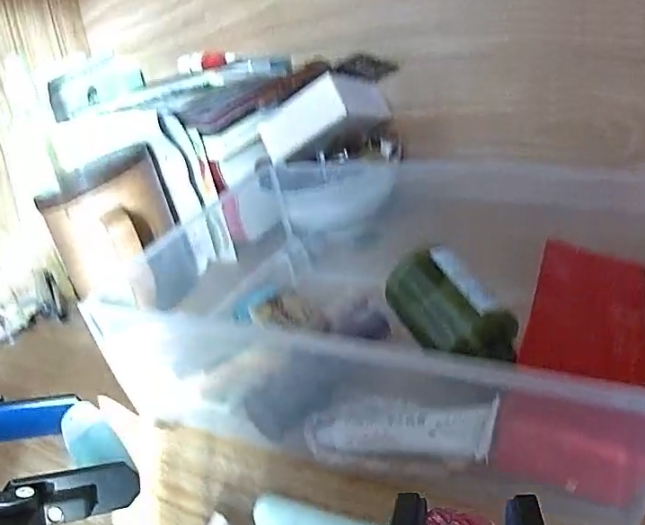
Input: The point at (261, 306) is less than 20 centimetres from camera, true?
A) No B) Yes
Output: A
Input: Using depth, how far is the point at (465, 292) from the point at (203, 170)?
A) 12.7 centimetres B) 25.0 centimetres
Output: B
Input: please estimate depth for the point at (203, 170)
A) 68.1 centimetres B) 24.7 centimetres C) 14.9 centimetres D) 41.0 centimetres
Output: D
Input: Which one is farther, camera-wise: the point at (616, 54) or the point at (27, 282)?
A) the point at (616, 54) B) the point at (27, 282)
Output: B
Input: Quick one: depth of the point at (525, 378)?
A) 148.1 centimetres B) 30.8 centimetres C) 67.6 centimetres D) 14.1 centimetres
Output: D
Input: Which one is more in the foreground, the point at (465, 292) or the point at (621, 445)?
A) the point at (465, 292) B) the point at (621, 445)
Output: B
